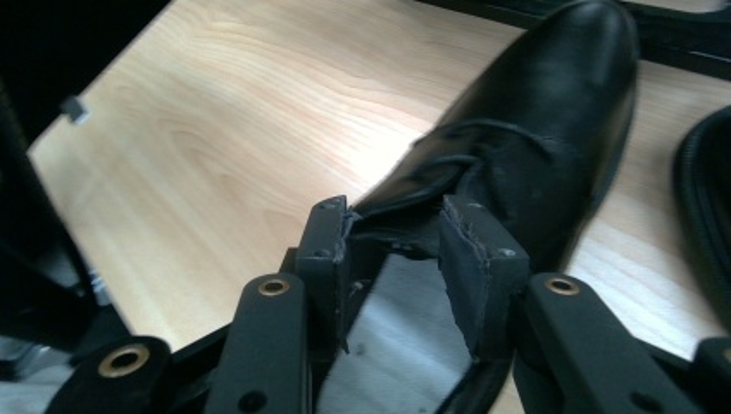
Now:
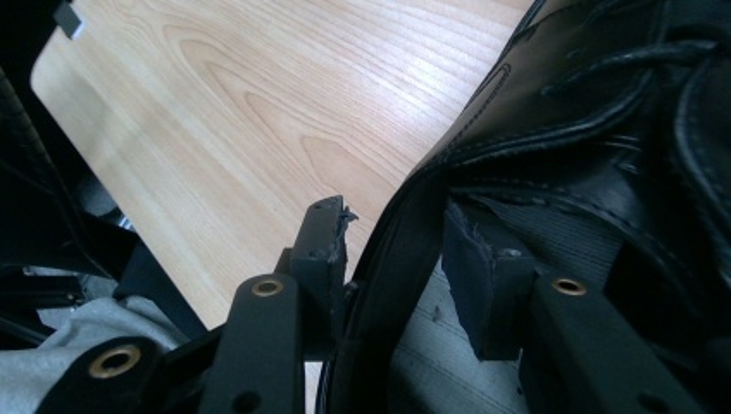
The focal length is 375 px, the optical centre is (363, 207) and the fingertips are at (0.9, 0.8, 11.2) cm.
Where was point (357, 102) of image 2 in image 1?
[312, 185]
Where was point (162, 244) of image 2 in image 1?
[132, 301]
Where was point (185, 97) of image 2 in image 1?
[169, 176]
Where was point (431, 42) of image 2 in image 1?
[370, 142]
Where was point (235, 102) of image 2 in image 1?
[213, 182]
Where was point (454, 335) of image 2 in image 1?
[374, 367]
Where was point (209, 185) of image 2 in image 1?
[182, 250]
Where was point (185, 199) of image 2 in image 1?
[158, 262]
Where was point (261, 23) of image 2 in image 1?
[240, 121]
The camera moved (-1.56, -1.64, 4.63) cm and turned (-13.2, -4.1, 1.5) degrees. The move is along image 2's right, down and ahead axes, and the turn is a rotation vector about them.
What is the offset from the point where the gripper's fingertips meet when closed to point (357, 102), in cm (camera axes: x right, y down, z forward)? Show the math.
Match in image 1: (312, 185)
Lens distortion: small
Without the rotation = (312, 185) rotated by (13.2, 4.1, -1.5) degrees = (336, 97)
Shift in x = 336 - 357 = -21 px
Pixels from centre = 336 - 363 = -27 px
Depth = (focal length · move right - pixels from centre · move ahead) / shift = (375 · (-1.56) - (-27) · 4.63) / (-21) = (-585 - (-125.01)) / (-21) = -459.99 / (-21) = 21.9 cm
Right of the camera = (x - centre x) · depth / focal length = (357 - 363) · 21.9 / 375 = -0.4 cm
Down from the camera = (y - centre y) · depth / focal length = (102 - 207) · 21.9 / 375 = -6.1 cm
Offset = (right, down, depth) - fingertips = (-0.4, -6.1, 21.9) - (0.9, 0.8, 11.2) = (-1.3, -6.9, 10.7) cm
Would closing now pinch that exact spot? no
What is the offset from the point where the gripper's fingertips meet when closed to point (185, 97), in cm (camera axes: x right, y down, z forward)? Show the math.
Match in image 1: (169, 176)
Lens distortion: small
Without the rotation = (169, 176) rotated by (13.2, 4.1, -1.5) degrees = (192, 93)
Shift in x = 192 - 185 = 7 px, too small to triangulate
Depth ≈ 27.4 cm
Right of the camera = (x - centre x) · depth / focal length = (185 - 363) · 27.4 / 375 = -13.0 cm
Down from the camera = (y - centre y) · depth / focal length = (97 - 207) · 27.4 / 375 = -8.0 cm
Offset = (right, down, depth) - fingertips = (-13.0, -8.0, 27.4) - (0.9, 0.8, 11.2) = (-13.9, -8.8, 16.2) cm
Would closing now pinch that exact spot? no
